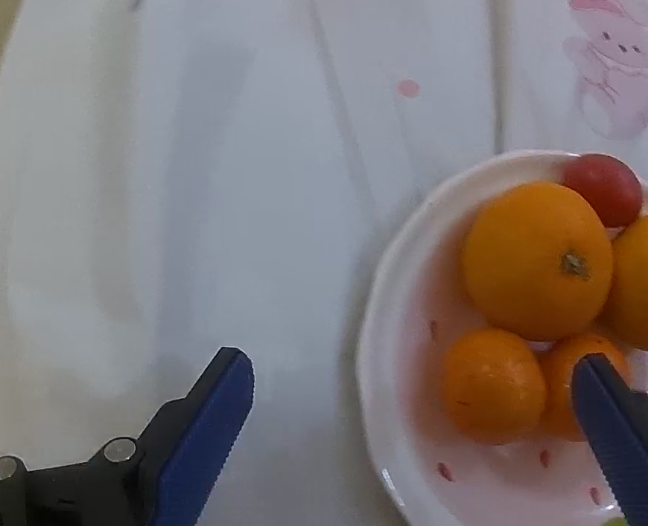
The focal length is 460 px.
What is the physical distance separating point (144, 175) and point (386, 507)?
152 mm

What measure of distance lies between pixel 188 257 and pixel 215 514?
0.309ft

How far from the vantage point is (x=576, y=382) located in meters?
0.103

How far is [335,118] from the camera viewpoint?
194mm

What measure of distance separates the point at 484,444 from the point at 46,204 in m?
0.207

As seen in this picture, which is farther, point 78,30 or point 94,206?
point 78,30

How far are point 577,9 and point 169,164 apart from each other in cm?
25.6

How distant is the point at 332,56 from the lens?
201 millimetres

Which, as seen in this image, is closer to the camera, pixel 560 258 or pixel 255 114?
pixel 560 258

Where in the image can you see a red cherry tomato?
(606, 189)

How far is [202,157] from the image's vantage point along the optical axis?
17.5 cm

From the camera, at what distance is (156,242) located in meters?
0.157

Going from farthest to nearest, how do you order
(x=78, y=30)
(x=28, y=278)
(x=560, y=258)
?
(x=78, y=30) → (x=28, y=278) → (x=560, y=258)

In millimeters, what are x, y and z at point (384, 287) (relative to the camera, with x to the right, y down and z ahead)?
(22, 9, 165)

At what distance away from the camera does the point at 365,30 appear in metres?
0.207

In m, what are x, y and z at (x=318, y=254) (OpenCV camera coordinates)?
(-0.002, -0.003, 0.178)

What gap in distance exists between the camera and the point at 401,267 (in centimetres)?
16.9

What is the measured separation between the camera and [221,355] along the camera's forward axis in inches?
4.48
